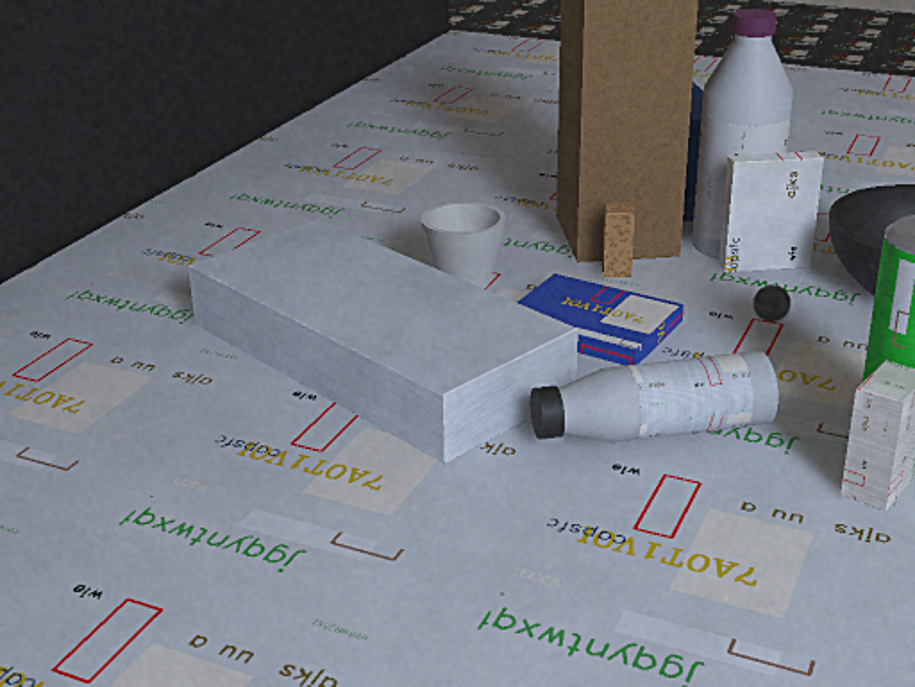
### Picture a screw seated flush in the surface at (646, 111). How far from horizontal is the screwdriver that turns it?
0 degrees

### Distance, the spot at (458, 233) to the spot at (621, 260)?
12.9 cm

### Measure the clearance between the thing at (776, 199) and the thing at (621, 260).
6.7 cm

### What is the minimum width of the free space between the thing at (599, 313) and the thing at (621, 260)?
3.7 cm

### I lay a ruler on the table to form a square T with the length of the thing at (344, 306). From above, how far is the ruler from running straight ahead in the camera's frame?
46 degrees

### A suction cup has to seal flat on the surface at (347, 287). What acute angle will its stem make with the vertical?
0 degrees

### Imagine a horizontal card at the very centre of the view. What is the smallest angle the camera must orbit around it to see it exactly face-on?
62 degrees

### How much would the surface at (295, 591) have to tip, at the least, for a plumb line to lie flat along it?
90 degrees

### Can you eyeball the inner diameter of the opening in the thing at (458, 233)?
5.3 cm

